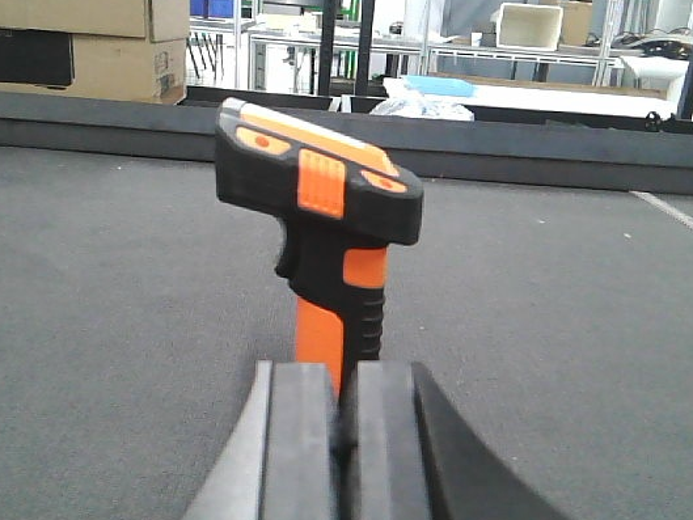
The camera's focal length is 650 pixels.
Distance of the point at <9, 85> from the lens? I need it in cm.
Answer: About 91.9 centimetres.
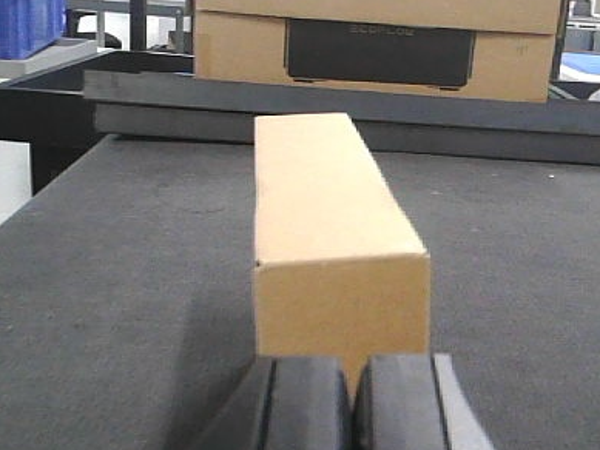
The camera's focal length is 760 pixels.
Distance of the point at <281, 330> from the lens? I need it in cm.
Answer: About 23.5 centimetres.
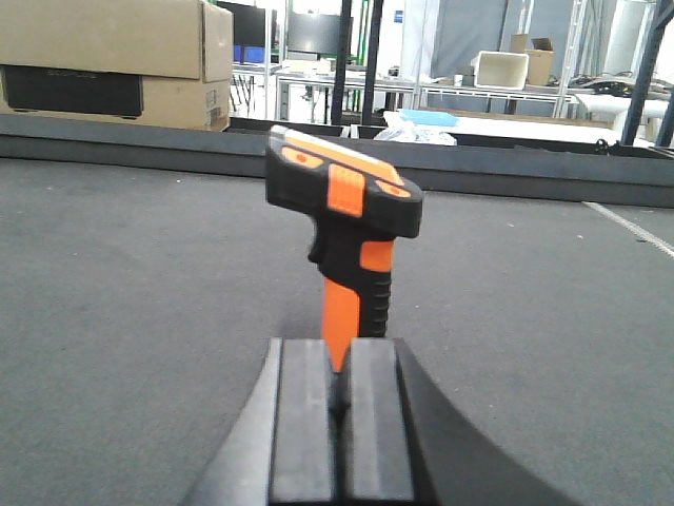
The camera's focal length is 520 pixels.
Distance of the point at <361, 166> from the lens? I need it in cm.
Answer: About 30.4 centimetres.
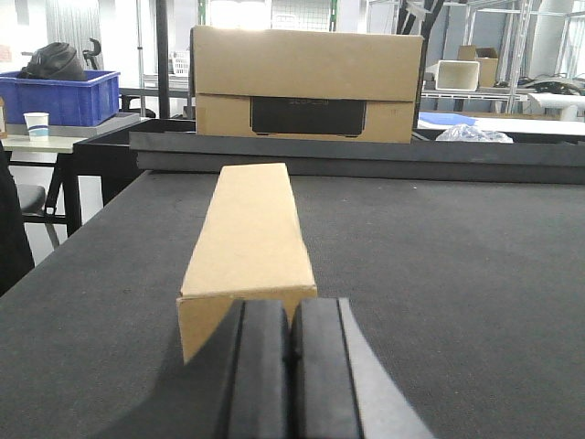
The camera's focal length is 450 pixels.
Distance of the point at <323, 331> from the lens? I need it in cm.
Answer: About 9.6 centimetres.
